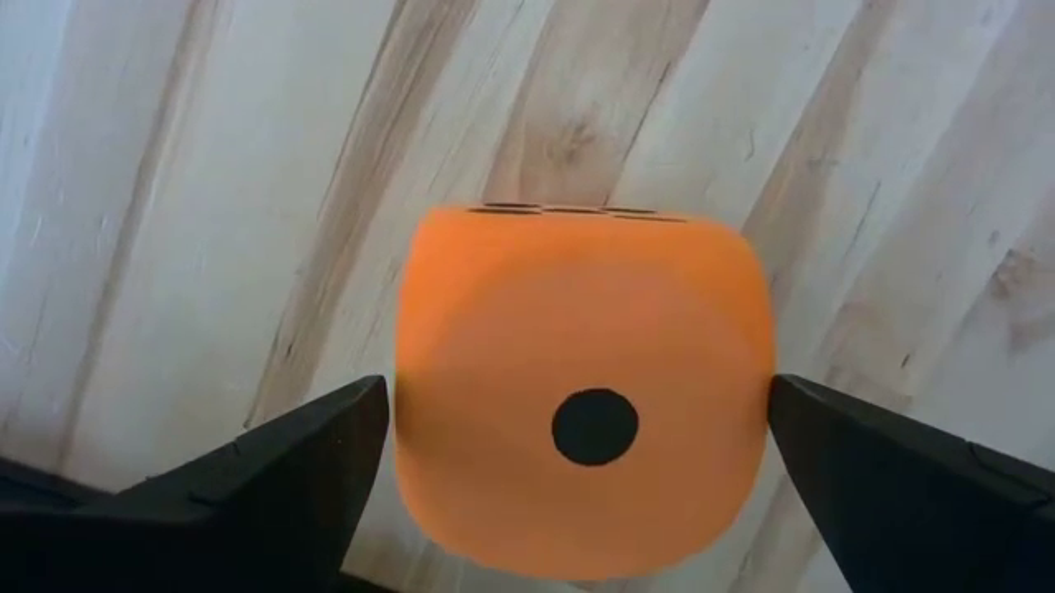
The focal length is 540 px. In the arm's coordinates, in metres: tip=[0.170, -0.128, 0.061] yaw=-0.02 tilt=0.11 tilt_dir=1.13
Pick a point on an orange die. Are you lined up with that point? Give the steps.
Orange die: at (584, 336)
Spot straight below the gripper: (581, 393)
Error right in the image ≈ 0.001 m
Error up in the image ≈ 0.013 m
Image right, in the arm's axes = (cos(yaw), sin(yaw)) = (cos(-0.02), sin(-0.02)) = (1.000, -0.020)
Image up, in the arm's axes = (-sin(yaw), cos(yaw)) = (0.020, 1.000)
Move = error right * image right + error up * image up = 0.001 * (1.000, -0.020) + 0.013 * (0.020, 1.000) = (0.001, 0.013) m
Goal = tip + move = (0.170, -0.128) + (0.001, 0.013) = (0.171, -0.115) m
Distance to move = sqrt(0.001^2 + 0.013^2) = 0.013 m
Lined up (within 0.02 m)? 0.013 < 0.02, so yes
